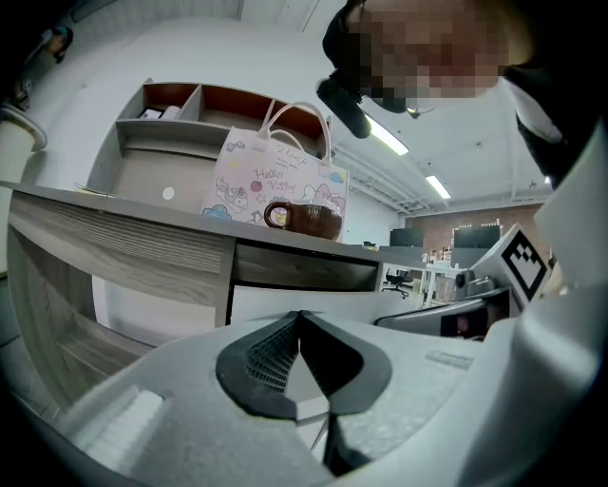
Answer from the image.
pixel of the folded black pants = not in the image
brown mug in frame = yes
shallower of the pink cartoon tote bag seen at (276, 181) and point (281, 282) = point (281, 282)
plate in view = no
